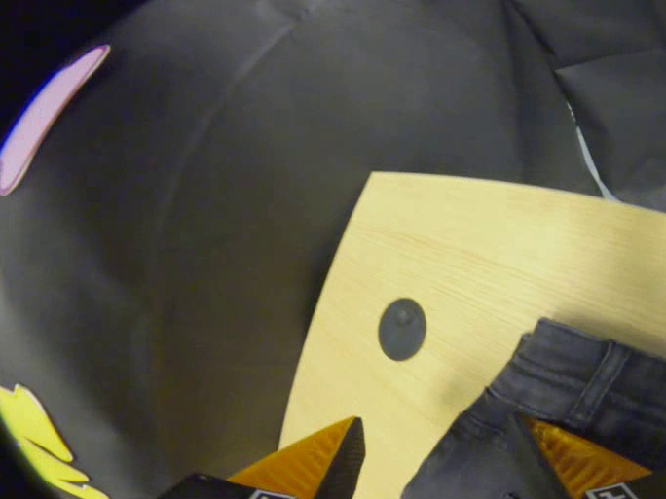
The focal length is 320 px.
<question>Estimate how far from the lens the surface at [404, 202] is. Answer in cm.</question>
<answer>29.6 cm.</answer>
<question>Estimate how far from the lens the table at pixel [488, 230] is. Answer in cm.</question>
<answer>20.4 cm.</answer>
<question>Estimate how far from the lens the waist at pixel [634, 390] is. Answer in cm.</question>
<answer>7.5 cm.</answer>
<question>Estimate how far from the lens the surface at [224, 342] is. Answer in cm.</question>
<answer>31.7 cm.</answer>
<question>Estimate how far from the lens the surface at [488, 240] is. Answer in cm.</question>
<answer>20.0 cm.</answer>
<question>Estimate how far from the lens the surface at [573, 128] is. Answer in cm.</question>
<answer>44.4 cm.</answer>
